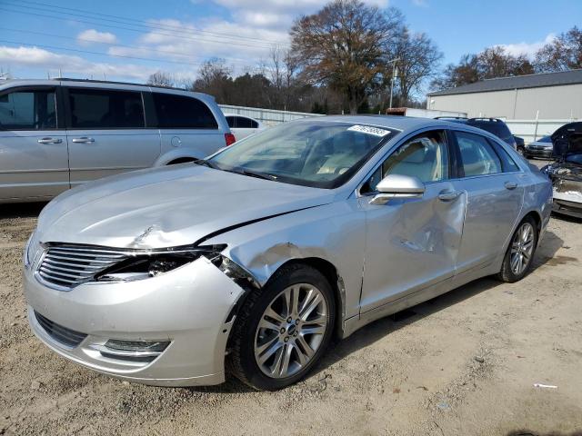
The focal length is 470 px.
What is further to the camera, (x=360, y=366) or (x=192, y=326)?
(x=360, y=366)

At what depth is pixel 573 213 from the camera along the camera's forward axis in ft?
25.5

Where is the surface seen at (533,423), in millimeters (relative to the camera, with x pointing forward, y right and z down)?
(2586, 1336, 1135)

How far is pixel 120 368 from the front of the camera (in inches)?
90.6

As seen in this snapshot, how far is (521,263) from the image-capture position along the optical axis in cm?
484

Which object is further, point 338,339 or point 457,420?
point 338,339

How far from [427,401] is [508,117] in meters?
56.6

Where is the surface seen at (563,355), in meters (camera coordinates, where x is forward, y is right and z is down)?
(3.37, 1.95, 0.99)

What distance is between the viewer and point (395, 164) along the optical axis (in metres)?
3.33

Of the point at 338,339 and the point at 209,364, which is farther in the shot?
the point at 338,339

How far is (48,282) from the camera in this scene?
7.95 feet

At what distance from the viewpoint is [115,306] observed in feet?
7.25

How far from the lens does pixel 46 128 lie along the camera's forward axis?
602 cm

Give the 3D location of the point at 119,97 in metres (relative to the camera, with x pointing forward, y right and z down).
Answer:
(6.51, -2.38, -1.67)

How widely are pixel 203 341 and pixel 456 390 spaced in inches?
63.5

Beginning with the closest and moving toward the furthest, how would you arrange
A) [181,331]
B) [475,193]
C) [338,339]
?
[181,331]
[338,339]
[475,193]

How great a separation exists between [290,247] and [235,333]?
530 mm

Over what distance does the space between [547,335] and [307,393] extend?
2.14 metres

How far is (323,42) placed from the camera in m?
50.1

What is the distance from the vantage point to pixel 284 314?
2.63 meters

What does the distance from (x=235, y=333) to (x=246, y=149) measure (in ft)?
6.48

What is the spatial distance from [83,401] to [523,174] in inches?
169

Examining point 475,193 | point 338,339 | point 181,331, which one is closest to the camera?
point 181,331
